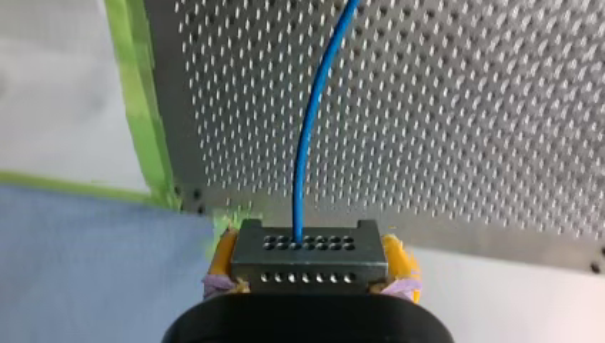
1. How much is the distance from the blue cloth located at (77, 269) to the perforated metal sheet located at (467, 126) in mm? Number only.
649
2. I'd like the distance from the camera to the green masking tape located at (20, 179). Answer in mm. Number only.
634
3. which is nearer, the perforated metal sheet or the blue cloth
perforated metal sheet
